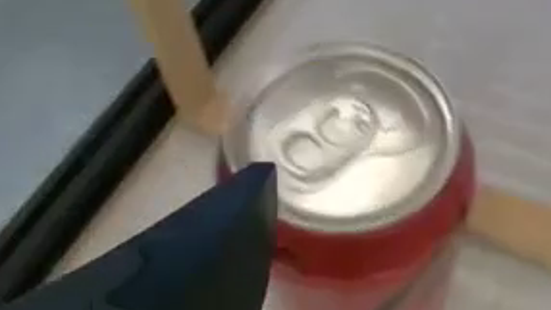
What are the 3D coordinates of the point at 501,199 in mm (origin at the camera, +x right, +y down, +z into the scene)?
(93, 18, 251)

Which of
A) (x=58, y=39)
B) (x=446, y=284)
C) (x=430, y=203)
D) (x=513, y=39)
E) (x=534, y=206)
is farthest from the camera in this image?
(x=58, y=39)

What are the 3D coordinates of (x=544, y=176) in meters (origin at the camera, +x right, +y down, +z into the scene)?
(0.117, 0.010, 0.264)

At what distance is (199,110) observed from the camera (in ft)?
0.979

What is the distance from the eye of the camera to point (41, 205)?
275 mm

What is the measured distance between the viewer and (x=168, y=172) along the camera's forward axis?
11.51 inches

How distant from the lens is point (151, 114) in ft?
0.980

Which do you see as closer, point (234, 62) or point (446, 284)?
point (446, 284)

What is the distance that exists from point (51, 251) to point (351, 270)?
0.172 meters

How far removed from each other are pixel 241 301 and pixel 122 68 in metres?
1.472

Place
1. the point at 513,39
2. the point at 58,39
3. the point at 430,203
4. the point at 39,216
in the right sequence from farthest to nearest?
the point at 58,39 → the point at 513,39 → the point at 39,216 → the point at 430,203

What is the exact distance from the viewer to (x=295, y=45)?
1.066 feet

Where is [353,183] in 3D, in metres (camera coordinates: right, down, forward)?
(0.017, 0.006, 0.135)

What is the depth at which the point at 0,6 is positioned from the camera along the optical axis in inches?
66.05

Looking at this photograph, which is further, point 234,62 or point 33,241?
point 234,62

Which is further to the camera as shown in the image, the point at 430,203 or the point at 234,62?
the point at 234,62

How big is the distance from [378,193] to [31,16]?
66.03 inches

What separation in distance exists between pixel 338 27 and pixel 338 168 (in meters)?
0.204

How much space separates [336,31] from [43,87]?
4.288ft

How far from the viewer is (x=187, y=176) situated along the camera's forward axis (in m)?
0.290

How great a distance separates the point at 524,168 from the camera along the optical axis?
267 millimetres

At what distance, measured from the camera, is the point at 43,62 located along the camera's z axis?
154.8 centimetres

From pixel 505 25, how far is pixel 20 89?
1.395 meters
